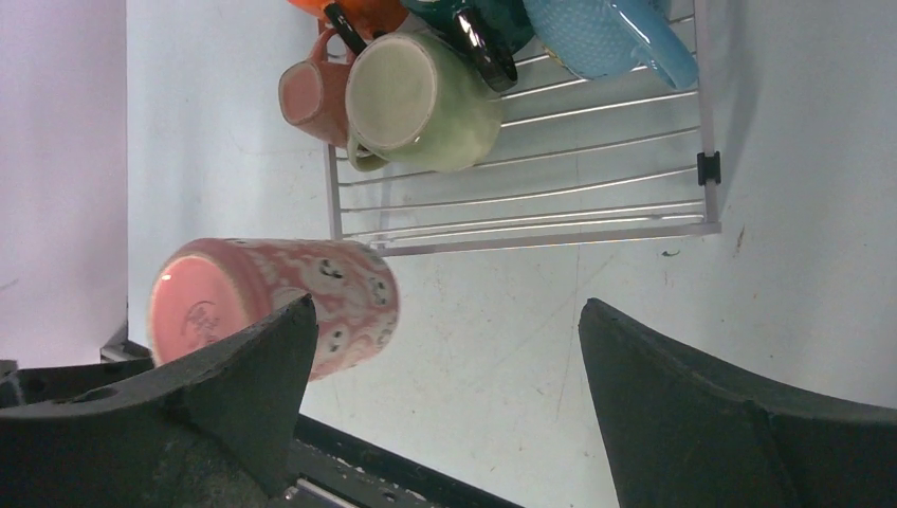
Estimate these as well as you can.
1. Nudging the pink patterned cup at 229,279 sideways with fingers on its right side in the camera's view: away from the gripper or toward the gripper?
away from the gripper
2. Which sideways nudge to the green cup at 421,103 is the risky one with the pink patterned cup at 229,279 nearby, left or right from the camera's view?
left
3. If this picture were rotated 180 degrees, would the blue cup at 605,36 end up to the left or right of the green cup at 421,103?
left
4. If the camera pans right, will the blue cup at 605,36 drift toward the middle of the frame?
yes
